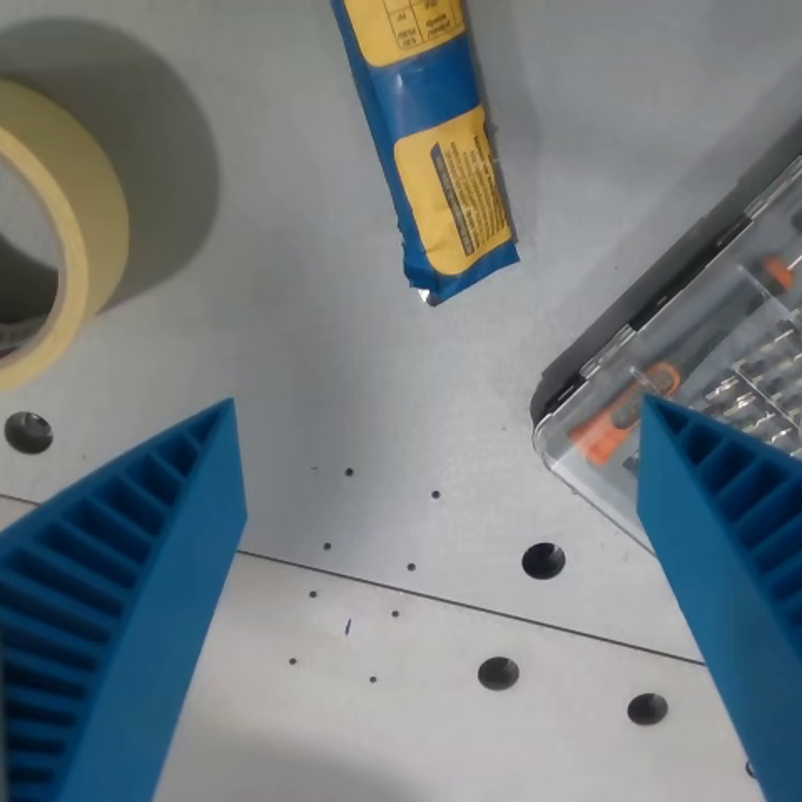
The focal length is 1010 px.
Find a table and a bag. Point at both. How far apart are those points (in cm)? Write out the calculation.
Table: at (324, 385), depth ≈ 38.7 cm
Bag: at (428, 142), depth ≈ 32.0 cm
Offset across the image ≈ 8.5 cm
Depth offset = 38.7 - 32.0 = 6.7 cm
Distance = √(offset across the image² + depth offset²) = √(8.5² + 6.7²) = 10.8 cm
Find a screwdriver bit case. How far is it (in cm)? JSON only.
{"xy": [791, 319], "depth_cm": 35.9}
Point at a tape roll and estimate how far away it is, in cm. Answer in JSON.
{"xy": [7, 233], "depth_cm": 35.9}
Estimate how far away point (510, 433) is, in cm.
39.6
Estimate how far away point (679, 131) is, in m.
0.348
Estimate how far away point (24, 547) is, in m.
0.108
